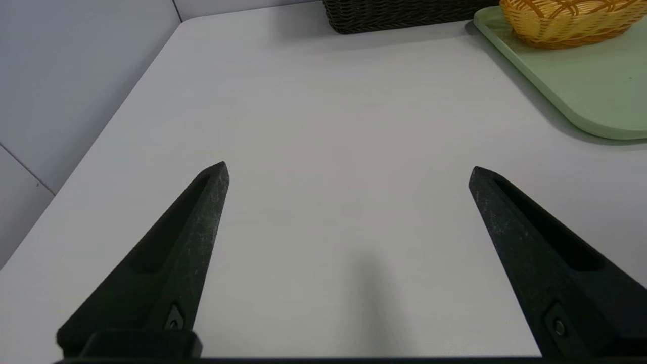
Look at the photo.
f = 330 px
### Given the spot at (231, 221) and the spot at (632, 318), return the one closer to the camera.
The spot at (632, 318).

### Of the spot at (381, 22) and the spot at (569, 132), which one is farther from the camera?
The spot at (381, 22).

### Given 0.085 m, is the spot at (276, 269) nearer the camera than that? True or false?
False.

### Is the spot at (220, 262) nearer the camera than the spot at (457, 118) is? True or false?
True.

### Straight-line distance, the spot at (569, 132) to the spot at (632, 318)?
0.242 m.

